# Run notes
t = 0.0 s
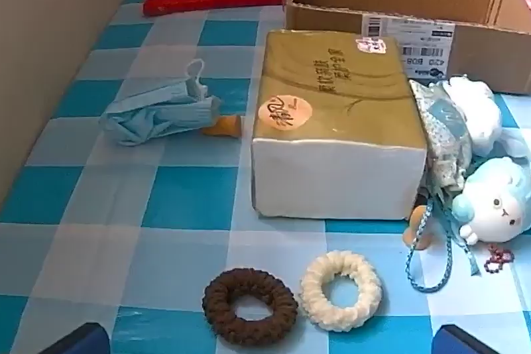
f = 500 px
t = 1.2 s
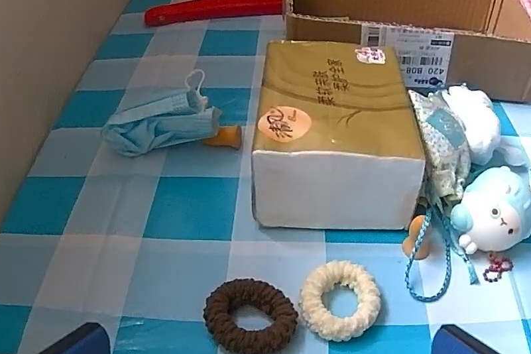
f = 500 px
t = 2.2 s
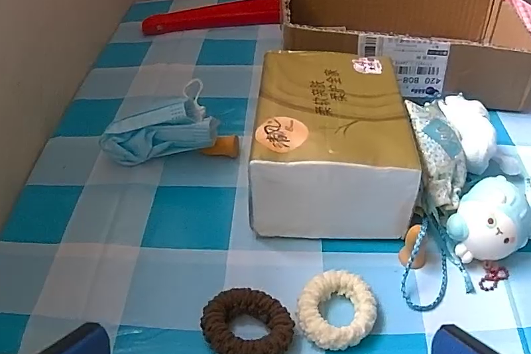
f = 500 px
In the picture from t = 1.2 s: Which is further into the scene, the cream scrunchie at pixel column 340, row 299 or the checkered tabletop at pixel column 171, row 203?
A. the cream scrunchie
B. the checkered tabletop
B

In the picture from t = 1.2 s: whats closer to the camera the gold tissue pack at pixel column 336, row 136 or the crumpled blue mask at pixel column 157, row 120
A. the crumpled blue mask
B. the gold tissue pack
B

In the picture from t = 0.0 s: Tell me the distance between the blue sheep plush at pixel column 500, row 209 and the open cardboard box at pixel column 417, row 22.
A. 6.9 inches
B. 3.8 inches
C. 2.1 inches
A

